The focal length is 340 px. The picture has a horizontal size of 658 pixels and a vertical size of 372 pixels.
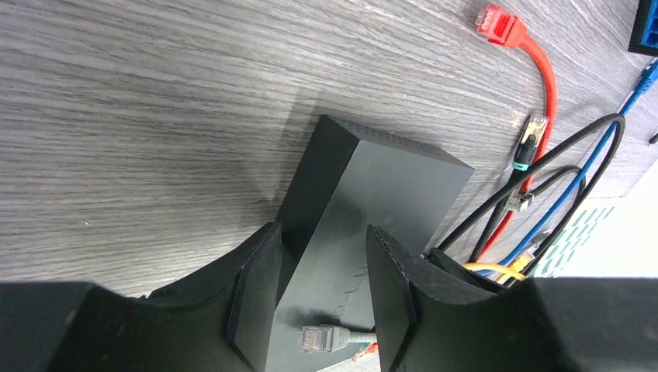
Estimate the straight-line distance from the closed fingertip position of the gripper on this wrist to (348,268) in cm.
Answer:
3.2

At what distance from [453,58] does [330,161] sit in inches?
3.48

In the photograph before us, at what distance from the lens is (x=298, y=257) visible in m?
0.144

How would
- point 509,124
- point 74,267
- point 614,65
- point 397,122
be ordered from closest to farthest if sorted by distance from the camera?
point 74,267 < point 397,122 < point 509,124 < point 614,65

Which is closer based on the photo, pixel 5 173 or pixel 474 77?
pixel 5 173

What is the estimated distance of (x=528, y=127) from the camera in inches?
9.57

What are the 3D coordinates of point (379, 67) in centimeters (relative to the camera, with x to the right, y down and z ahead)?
(2.1, -5.1, 14.3)

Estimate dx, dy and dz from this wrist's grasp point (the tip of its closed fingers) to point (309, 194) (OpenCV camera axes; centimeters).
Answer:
(-0.5, -1.5, -0.7)

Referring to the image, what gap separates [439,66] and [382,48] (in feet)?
0.136

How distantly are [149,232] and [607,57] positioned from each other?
0.351 metres

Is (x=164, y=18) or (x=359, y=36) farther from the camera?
(x=359, y=36)

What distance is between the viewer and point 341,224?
146 millimetres

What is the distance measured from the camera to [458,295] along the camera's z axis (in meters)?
0.068

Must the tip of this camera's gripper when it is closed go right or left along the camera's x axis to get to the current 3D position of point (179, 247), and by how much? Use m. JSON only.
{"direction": "left", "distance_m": 0.058}

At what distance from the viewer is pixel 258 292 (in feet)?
0.319

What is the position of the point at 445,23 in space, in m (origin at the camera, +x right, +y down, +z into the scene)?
(0.053, -0.074, 0.151)

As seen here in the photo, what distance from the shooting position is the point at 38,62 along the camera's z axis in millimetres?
82

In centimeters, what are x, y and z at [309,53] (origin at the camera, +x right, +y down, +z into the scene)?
(-0.7, -4.8, 12.2)

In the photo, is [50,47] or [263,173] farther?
[263,173]

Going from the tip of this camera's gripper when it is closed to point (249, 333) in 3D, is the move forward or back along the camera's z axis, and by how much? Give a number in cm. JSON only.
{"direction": "back", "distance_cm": 6.3}

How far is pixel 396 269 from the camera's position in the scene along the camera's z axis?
0.292 feet

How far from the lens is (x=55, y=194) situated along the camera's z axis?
100mm

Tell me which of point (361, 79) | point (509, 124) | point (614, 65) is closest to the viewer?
point (361, 79)

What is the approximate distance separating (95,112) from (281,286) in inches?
3.87

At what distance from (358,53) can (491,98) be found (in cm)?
11.6

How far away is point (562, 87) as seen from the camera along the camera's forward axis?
10.08 inches
